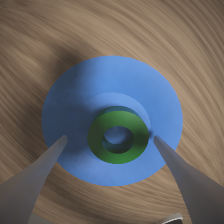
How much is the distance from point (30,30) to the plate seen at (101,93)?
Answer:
They're about 127mm apart.
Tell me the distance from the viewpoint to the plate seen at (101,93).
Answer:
Somewhere near 117mm.
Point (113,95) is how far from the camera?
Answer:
That's 117mm.
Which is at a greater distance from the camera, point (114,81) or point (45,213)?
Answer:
That would be point (45,213).
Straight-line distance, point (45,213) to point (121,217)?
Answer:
Close to 243mm.
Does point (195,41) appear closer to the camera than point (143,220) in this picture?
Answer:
yep
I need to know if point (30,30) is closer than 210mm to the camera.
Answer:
yep
